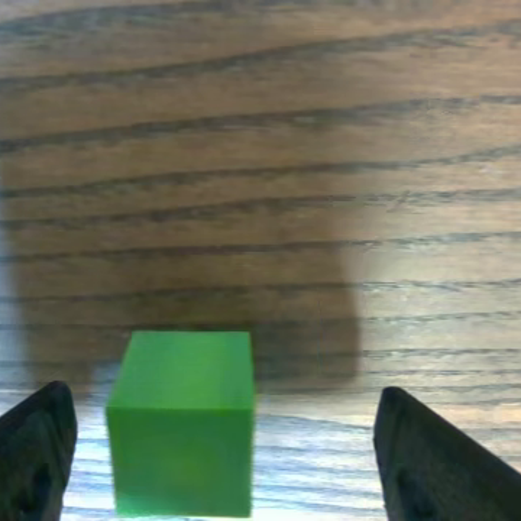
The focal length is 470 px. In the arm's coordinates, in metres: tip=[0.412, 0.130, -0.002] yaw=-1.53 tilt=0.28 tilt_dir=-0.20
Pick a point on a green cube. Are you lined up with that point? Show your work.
Green cube: at (184, 421)
Going straight down, the gripper lands at: (226, 405)
Offset right in the image ≈ -0.007 m
Offset up in the image ≈ 0.008 m, ignoring height (the point only appears below the landing spot because of the viewpoint)
Image right, in the arm's axes = (cos(yaw), sin(yaw)) = (cos(-1.53), sin(-1.53)) = (0.041, -0.999)
Image up, in the arm's axes = (-sin(yaw), cos(yaw)) = (0.999, 0.041)
Move = offset right · image right + offset up · image up = -0.007 · (0.041, -0.999) + 0.008 · (0.999, 0.041) = (0.008, 0.007) m
Goal = tip + move = (0.412, 0.130) + (0.008, 0.007) = (0.420, 0.137) m
Length of the move = √(0.008² + 0.007²) = 0.011 m
Lined up (within 0.02 m)? 0.011 < 0.02, so yes
